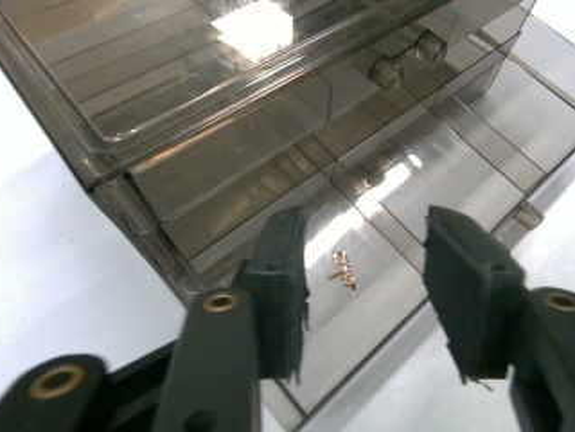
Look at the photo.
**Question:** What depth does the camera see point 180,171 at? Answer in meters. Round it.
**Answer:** 0.12 m

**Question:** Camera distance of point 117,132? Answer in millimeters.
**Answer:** 107 mm

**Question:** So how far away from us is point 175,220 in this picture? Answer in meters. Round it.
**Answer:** 0.13 m

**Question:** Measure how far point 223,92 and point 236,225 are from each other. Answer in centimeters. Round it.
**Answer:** 5 cm

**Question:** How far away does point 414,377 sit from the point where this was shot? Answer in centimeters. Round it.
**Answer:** 17 cm

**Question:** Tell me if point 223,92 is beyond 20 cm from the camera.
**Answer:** no

